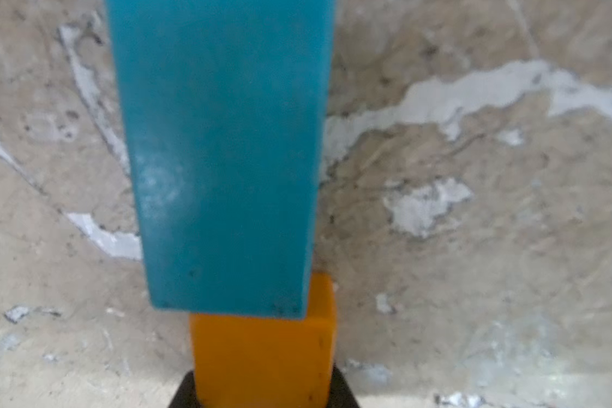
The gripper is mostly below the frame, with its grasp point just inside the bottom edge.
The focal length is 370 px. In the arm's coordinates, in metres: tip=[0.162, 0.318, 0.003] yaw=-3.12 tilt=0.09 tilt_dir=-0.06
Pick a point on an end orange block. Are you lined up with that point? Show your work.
End orange block: at (262, 345)
Spot straight below the gripper: (260, 388)
Offset right in the image ~ 0.002 m
Offset up in the image ~ 0.029 m
Image right, in the arm's axes = (cos(yaw), sin(yaw)) = (cos(-3.12), sin(-3.12)) = (-1.000, -0.022)
Image up, in the arm's axes = (-sin(yaw), cos(yaw)) = (0.022, -1.000)
Move = offset right * image right + offset up * image up = 0.002 * (-1.000, -0.022) + 0.029 * (0.022, -1.000) = (-0.001, -0.029) m
Target = tip + move = (0.162, 0.318) + (-0.001, -0.029) = (0.161, 0.289) m
Distance to move = sqrt((-0.001)**2 + (-0.029)**2) = 0.029 m
Lined up (within 0.02 m)? 0.029 >= 0.02, so no
